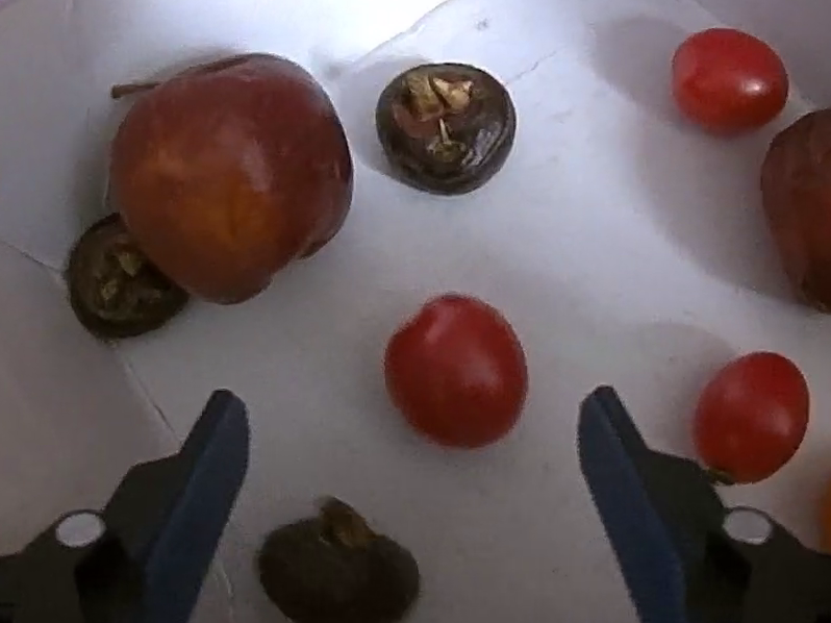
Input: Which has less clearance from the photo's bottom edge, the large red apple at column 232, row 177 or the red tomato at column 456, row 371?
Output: the red tomato
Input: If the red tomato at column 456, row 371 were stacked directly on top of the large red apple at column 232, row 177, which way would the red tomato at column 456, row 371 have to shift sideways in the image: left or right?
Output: left
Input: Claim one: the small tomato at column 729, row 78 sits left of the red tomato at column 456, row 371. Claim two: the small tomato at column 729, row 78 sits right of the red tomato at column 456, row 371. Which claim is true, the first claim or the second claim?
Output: the second claim
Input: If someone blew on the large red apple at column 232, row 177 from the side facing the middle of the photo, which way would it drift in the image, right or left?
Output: left
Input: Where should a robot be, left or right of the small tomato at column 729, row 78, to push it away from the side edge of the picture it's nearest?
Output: right
